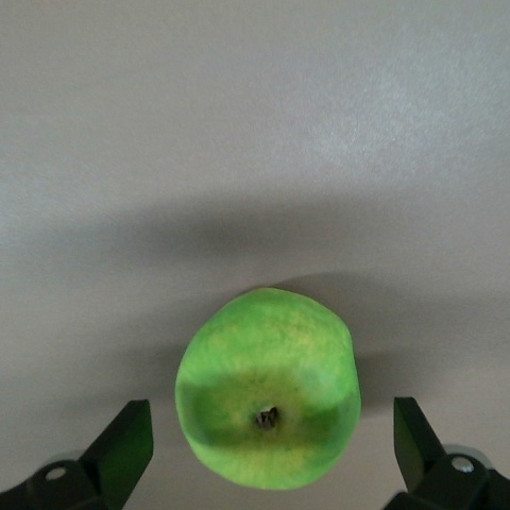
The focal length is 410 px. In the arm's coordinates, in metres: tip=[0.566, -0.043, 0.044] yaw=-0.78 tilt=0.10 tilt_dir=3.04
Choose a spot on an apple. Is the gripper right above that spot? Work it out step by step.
Apple: at (267, 425)
Going straight down, the gripper lands at: (272, 406)
Offset right in the image ≈ 0.000 m
Offset up in the image ≈ 0.000 m
Image right, in the arm's axes = (cos(yaw), sin(yaw)) = (cos(-0.78), sin(-0.78)) = (0.711, -0.703)
Image up, in the arm's axes = (-sin(yaw), cos(yaw)) = (0.703, 0.711)
Move = offset right * image right + offset up * image up = 0.000 * (0.711, -0.703) + 0.000 * (0.703, 0.711) = (0.000, 0.000) m
New position = tip + move = (0.566, -0.043) + (0.000, 0.000) = (0.566, -0.043) m
Distance to move = sqrt(0.000^2 + 0.000^2) = 0.000 m
Lined up (within 0.02 m)? 0.000 < 0.02, so yes
